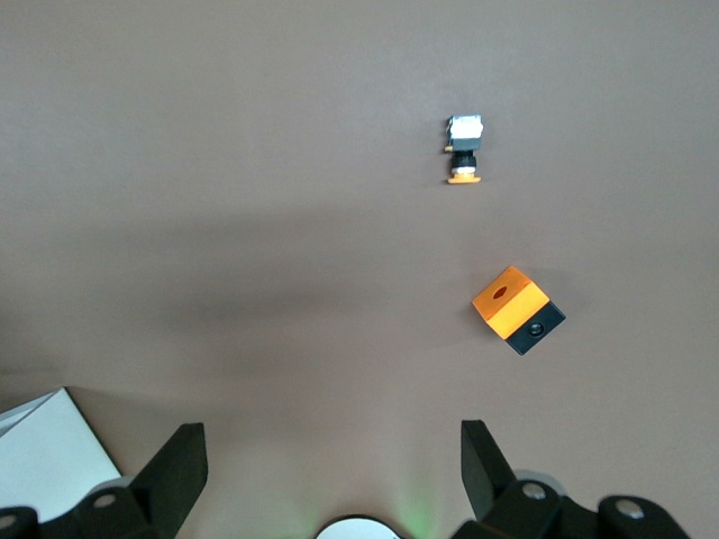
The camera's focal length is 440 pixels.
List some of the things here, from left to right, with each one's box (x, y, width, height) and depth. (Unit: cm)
- white box: [0, 389, 120, 133]; 55.1 cm
- orange and black block: [472, 266, 93, 89]; 50.7 cm

